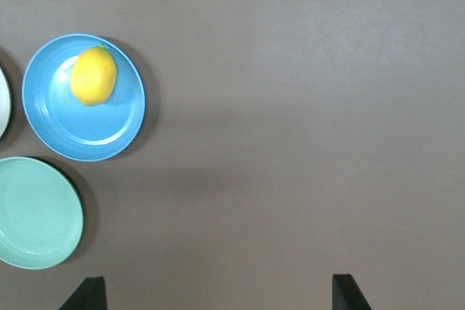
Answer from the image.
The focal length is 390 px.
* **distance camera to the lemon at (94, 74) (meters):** 0.543
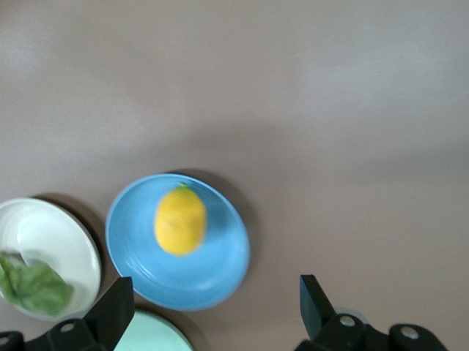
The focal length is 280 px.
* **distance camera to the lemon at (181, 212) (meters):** 0.331
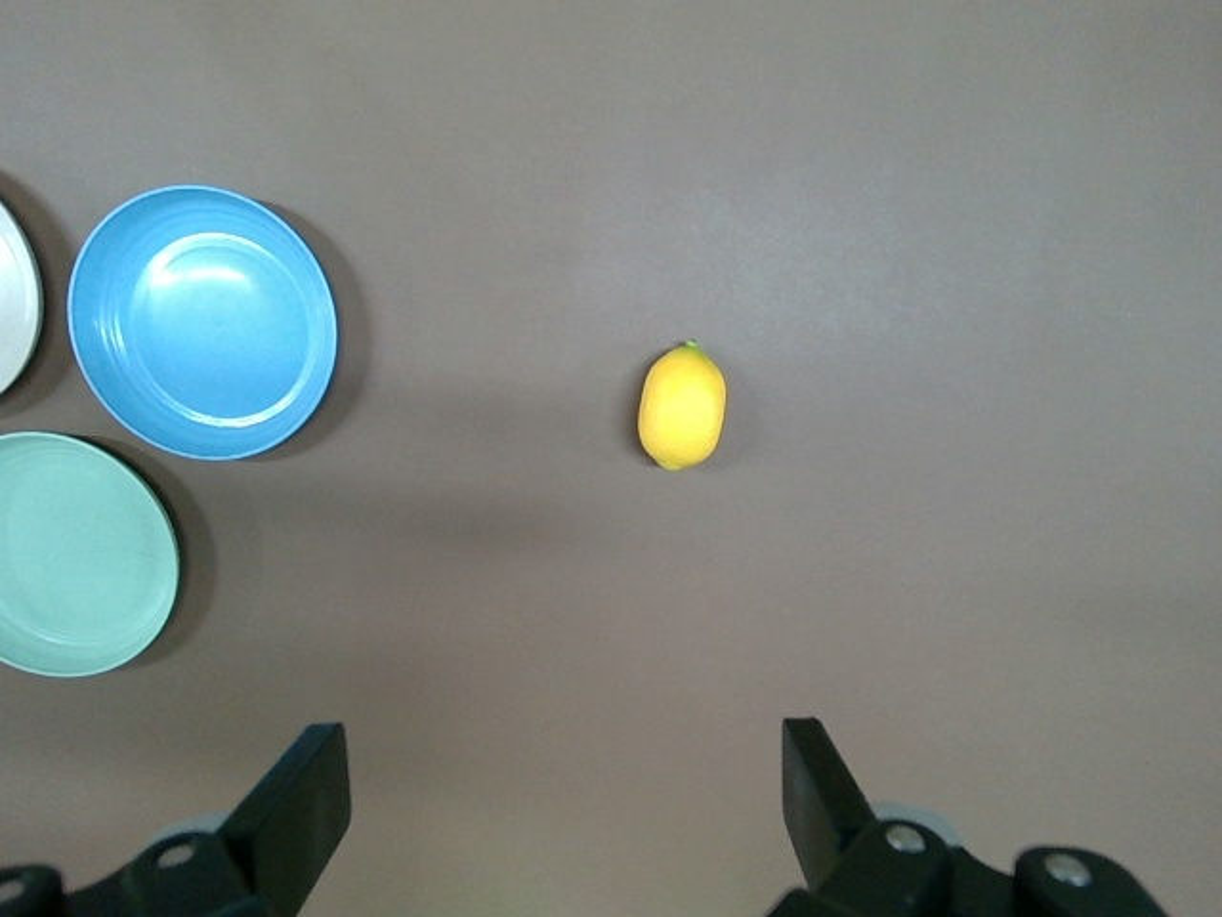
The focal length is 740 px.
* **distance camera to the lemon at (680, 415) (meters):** 0.515
